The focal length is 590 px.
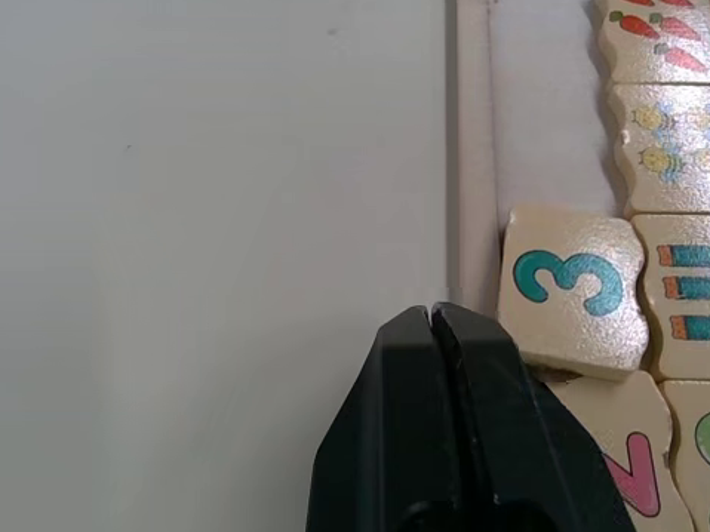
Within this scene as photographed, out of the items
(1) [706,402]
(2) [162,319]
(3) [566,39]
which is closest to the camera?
(1) [706,402]

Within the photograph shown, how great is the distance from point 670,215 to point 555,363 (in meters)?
0.043

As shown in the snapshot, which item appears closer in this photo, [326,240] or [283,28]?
[326,240]

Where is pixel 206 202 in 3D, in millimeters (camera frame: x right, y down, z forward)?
(-34, -15, 137)

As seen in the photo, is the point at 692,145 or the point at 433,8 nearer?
the point at 692,145

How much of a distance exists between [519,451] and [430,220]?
7.4 cm

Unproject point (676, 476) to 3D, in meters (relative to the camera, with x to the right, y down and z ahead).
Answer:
(0.057, 0.037, 0.100)

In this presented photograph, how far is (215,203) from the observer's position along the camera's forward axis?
5.38 inches

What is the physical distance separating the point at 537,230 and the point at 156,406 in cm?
8.6

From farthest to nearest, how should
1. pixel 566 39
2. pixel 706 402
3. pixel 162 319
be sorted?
pixel 566 39
pixel 162 319
pixel 706 402

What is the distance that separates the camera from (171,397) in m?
0.117

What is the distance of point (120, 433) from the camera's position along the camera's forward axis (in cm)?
11.5

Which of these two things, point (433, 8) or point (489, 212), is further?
point (433, 8)

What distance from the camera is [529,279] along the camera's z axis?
118 mm

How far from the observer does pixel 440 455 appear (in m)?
0.062

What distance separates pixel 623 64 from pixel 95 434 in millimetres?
146

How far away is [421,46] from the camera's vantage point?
15.3cm

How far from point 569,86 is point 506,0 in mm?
35

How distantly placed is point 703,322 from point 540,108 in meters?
0.062

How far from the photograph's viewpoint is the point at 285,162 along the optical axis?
5.52 inches

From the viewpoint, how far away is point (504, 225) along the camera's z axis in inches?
5.01

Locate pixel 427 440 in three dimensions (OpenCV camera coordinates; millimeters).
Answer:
(8, 19, 64)

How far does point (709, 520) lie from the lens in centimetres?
9.7
